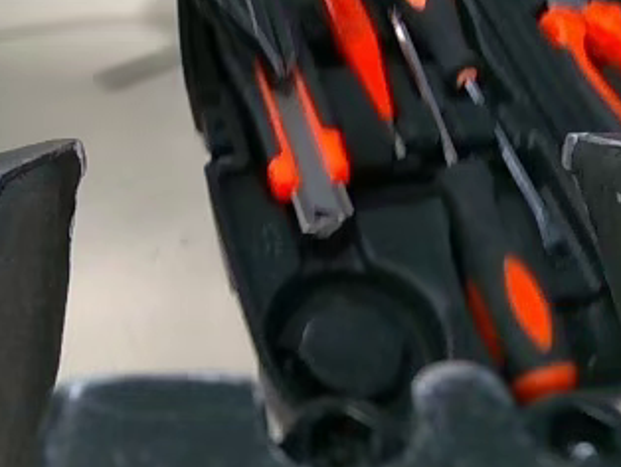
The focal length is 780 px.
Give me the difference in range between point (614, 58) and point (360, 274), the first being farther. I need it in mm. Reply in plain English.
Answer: Point (614, 58) is 70 mm farther back.
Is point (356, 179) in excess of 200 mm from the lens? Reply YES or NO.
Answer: YES.
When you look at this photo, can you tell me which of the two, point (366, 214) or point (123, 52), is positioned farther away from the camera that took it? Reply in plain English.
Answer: I think point (123, 52).
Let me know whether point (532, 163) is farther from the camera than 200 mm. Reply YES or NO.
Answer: YES.
